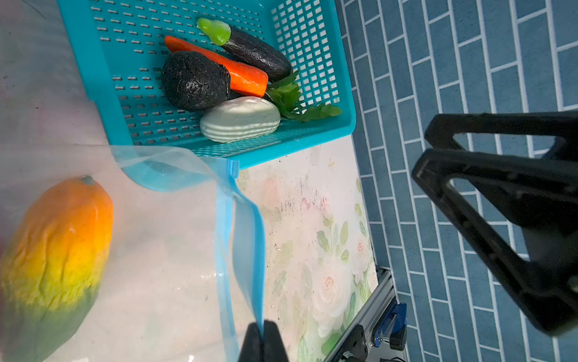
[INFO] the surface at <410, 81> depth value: 61.7 cm
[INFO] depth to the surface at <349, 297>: 56.5 cm
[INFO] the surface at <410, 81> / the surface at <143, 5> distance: 55.9 cm
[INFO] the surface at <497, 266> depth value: 10.8 cm
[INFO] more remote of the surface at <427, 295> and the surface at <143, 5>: the surface at <427, 295>
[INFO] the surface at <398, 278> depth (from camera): 74.0 cm
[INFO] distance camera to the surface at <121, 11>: 25.0 cm
